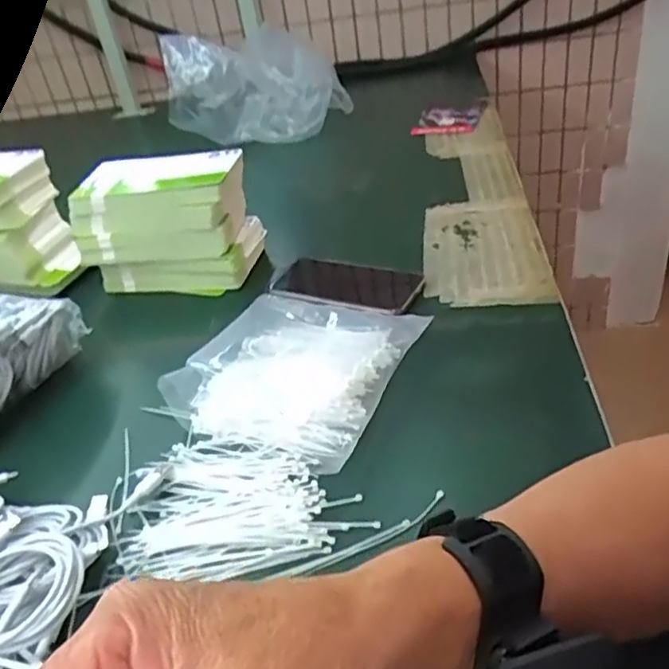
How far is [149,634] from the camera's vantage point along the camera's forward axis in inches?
8.13

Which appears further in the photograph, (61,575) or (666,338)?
(666,338)

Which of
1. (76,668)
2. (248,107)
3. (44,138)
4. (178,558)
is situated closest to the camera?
(76,668)

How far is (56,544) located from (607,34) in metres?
1.01

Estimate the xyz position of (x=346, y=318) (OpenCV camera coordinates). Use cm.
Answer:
(1.2, -1.6, 62.0)

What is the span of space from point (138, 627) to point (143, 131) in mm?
1191

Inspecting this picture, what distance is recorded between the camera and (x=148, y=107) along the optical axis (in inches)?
51.43

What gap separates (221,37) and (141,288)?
75.2 centimetres

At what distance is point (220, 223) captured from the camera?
66.8 centimetres

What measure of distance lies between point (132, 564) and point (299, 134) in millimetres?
773

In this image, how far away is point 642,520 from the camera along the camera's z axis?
0.953 ft

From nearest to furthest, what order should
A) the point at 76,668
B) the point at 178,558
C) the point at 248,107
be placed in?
the point at 76,668 < the point at 178,558 < the point at 248,107

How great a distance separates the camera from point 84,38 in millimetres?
1182

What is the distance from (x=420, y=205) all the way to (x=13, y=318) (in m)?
0.52

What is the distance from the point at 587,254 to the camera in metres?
1.58

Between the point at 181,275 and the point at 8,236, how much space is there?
18.3 centimetres

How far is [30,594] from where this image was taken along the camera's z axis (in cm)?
40.0

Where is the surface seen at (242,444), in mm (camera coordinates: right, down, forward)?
(-73, 88, 513)

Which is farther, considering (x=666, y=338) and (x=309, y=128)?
(x=666, y=338)

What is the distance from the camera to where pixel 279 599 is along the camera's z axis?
0.741 ft

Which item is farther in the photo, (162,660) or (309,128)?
(309,128)

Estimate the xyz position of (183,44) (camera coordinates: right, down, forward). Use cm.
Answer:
(-22.3, -42.9, 95.0)

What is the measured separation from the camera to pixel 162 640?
206mm
